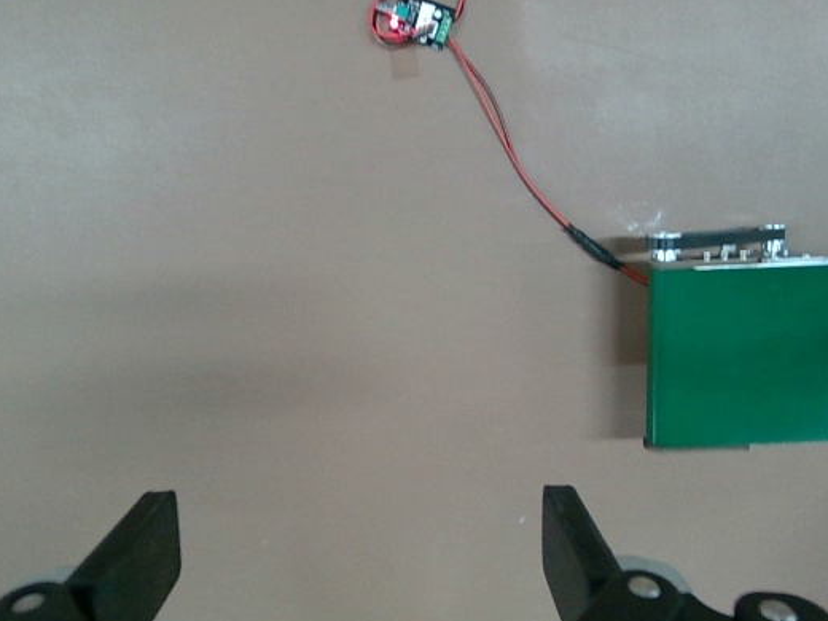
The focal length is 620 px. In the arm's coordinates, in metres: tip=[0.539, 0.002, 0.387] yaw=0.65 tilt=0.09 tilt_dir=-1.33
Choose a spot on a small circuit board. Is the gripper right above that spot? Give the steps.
Small circuit board: at (417, 16)
Where the gripper would land: (406, 265)
Gap right in the image ≈ 0.013 m
Gap up in the image ≈ 0.210 m
Image right, in the arm's axes = (cos(yaw), sin(yaw)) = (cos(0.65), sin(0.65)) = (0.796, 0.605)
Image up, in the arm's axes = (-sin(yaw), cos(yaw)) = (-0.605, 0.796)
Move = gap right · image right + gap up · image up = 0.013 · (0.796, 0.605) + 0.210 · (-0.605, 0.796) = (-0.117, 0.175) m
Goal = tip + move = (0.539, 0.002) + (-0.117, 0.175) = (0.422, 0.177) m
Distance to move = √((-0.117)² + 0.175²) = 0.211 m
Lined up (within 0.02 m)? 0.211 ≥ 0.02, so no
